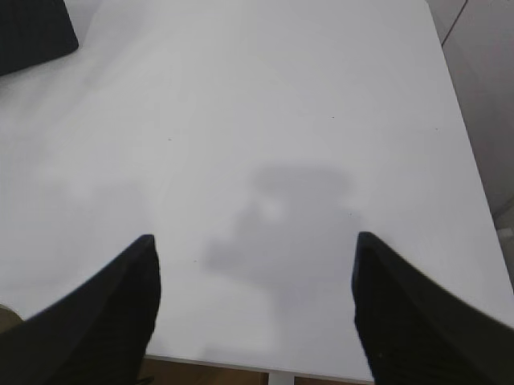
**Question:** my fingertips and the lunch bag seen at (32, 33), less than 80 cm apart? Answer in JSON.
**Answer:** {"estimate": true}

